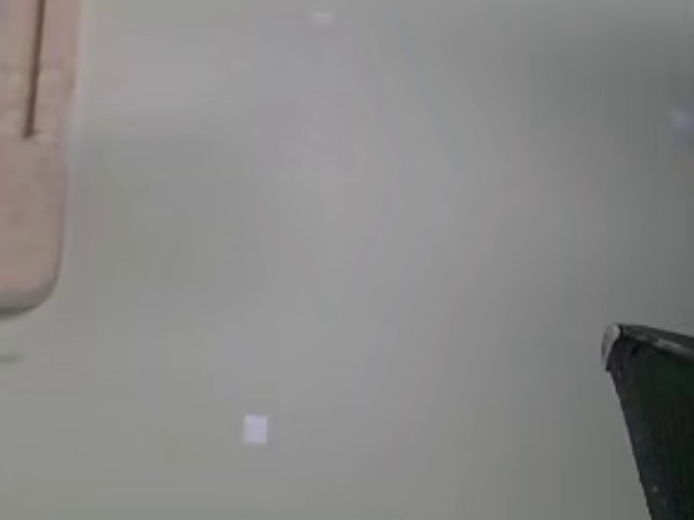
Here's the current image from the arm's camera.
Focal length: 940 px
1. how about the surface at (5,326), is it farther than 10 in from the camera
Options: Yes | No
No
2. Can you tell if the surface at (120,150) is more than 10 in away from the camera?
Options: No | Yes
No
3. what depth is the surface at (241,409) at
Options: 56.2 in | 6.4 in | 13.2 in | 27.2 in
6.4 in
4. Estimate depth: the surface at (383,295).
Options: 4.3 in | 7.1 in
7.1 in
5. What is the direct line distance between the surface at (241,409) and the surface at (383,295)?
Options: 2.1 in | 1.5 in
1.5 in
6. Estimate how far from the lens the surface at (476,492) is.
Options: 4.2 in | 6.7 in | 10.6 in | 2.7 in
6.7 in
